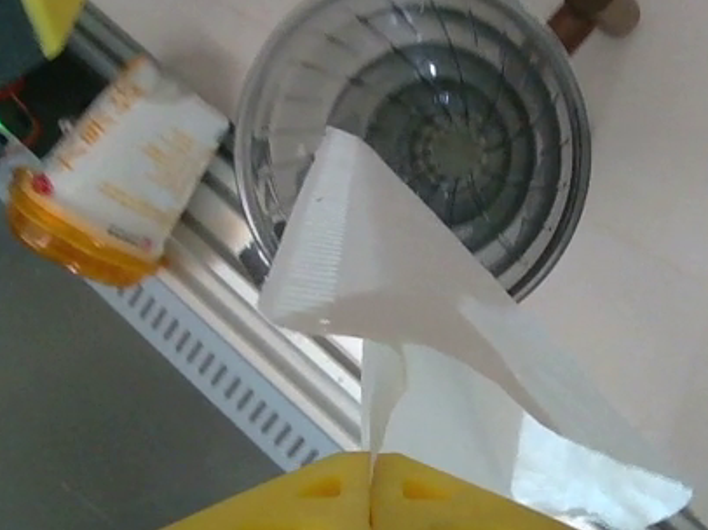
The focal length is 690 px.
Tell which is farther away: the surface at (471, 49) or the surface at (128, 522).
The surface at (128, 522)
How far does the camera sit from the surface at (74, 68)? Report lengths in mm.
432 millimetres
Let me know the depth of the surface at (496, 47). Report lengths in mm.
189 millimetres
What's the spatial distance between the surface at (471, 49) and the surface at (607, 354)? Report lengths in mm.
213 millimetres
Tell me the distance from the camera to the surface at (201, 86). Report lengths in mm.
408 millimetres
What is the distance between the camera and the surface at (689, 185)? Report lengths in mm.
323 millimetres
More than 200 millimetres between the camera and the surface at (607, 354)?
Yes
What distance is there between the surface at (496, 47) and the surface at (74, 68)? Report lengths in mm.
332 millimetres
